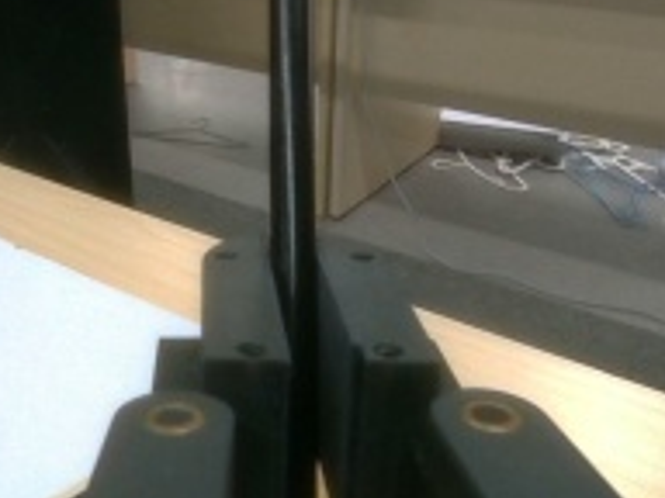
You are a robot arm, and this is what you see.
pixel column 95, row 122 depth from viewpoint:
1.22 meters
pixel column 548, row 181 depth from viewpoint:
1.94 meters
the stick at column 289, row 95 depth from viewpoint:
0.11 meters
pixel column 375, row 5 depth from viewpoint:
1.36 meters
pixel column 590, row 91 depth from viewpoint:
1.32 meters
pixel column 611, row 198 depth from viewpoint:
1.89 meters
